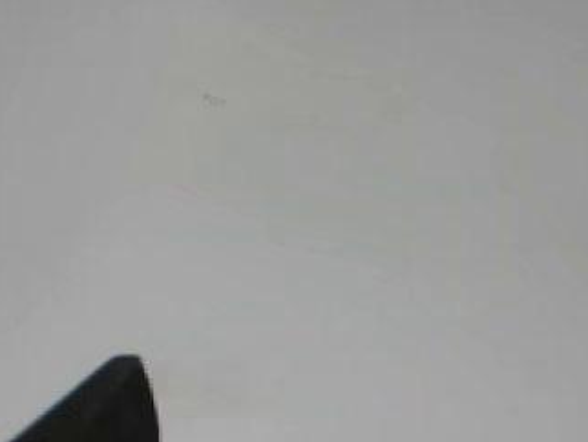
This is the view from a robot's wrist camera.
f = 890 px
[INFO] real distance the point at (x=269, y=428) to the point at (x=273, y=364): 2.7 centimetres
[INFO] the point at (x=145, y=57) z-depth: 47.2 centimetres
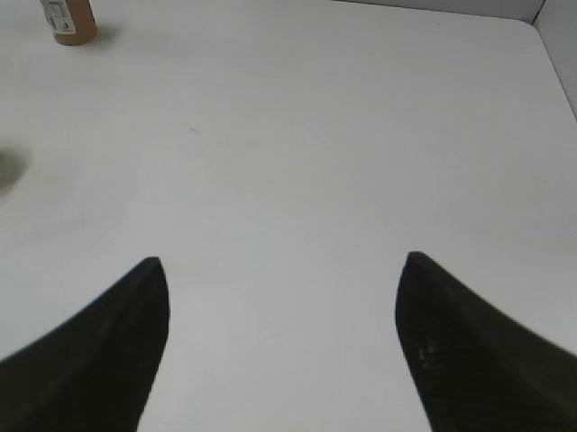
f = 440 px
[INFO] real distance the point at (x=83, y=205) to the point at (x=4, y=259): 7.1 centimetres
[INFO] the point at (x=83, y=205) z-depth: 38.2 centimetres
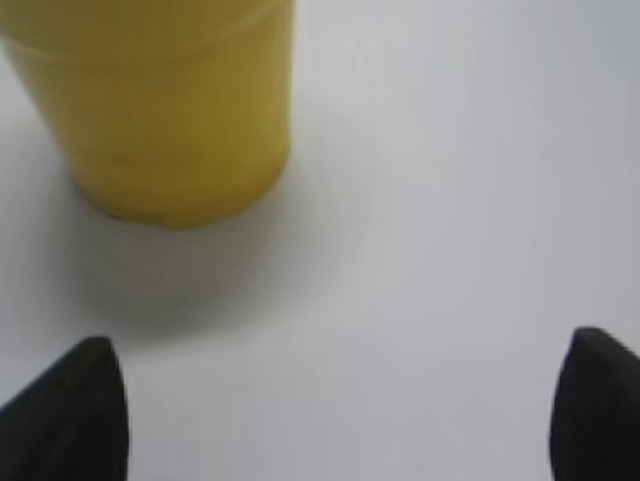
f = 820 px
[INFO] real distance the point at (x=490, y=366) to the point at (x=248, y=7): 7.4 centimetres
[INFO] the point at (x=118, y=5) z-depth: 11.2 centimetres
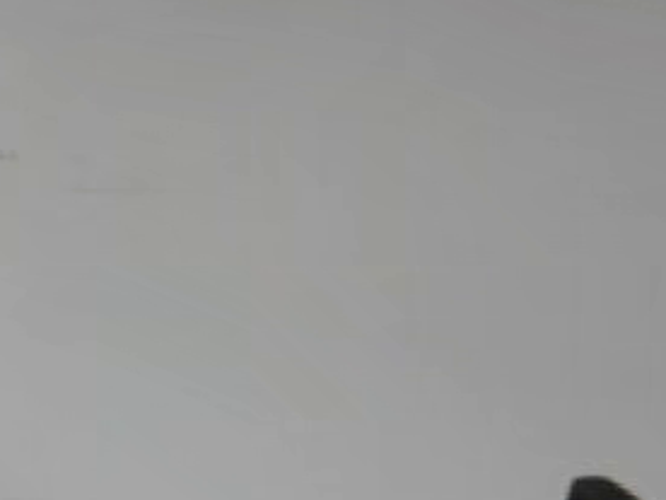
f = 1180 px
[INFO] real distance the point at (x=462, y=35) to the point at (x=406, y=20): 2.4 centimetres
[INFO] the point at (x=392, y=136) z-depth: 46.1 centimetres
